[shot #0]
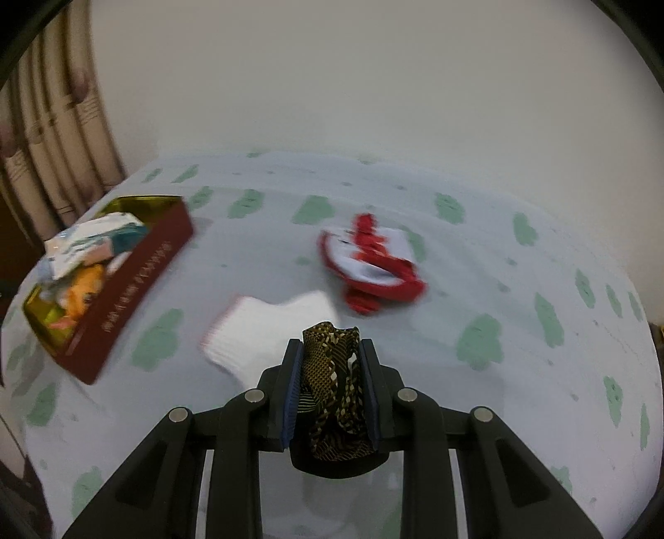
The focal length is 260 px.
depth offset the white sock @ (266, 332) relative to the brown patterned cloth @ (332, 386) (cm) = 7.5
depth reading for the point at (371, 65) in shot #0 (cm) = 27.2
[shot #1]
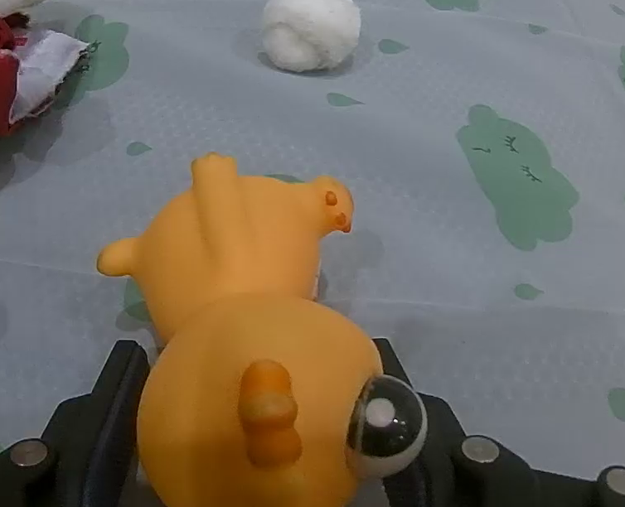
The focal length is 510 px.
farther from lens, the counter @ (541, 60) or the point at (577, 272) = counter @ (541, 60)
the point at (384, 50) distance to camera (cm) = 21.1
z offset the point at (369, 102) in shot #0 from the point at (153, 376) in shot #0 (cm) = 14.9
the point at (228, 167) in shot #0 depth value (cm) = 40.9
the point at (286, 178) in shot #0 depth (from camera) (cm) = 36.7
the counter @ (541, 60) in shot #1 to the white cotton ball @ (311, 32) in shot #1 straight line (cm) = 11.6
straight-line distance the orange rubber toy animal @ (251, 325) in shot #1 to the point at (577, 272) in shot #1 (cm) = 11.8
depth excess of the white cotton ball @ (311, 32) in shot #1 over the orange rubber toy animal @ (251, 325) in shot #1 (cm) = 9.8
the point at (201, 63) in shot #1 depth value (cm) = 19.7
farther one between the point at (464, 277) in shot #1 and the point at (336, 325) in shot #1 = point at (464, 277) in shot #1
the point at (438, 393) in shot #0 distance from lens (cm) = 16.5
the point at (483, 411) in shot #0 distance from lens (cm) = 6.4
